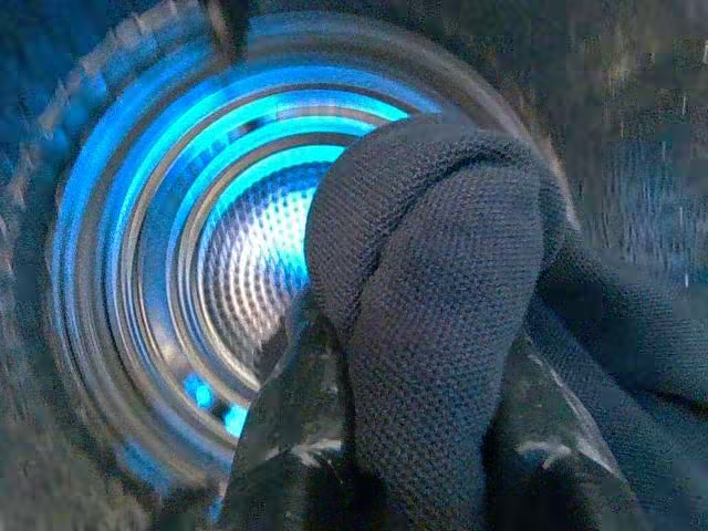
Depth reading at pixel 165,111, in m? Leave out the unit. 0.489
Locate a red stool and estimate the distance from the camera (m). no red stool visible
